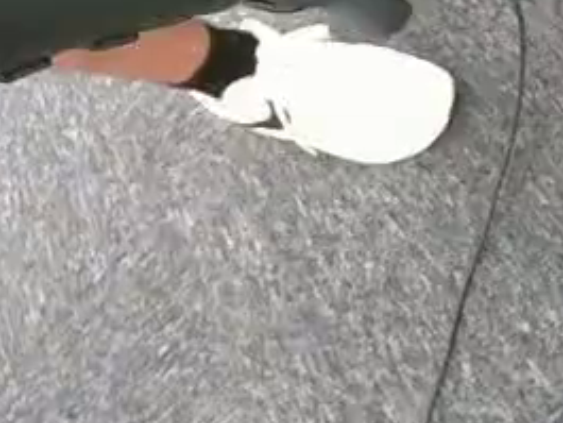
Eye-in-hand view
depth from camera for the spot at pixel <283, 64>
Answer:
About 90.8 cm.
Say the depth of the spot at pixel <336, 160>.
Answer:
About 94.8 cm.
What's the depth of the spot at pixel <230, 211> in this frame?
Answer:
About 103.4 cm.
The spot at pixel <230, 211> from the spot at pixel <432, 404>, distance?
Answer:
About 35.1 cm.
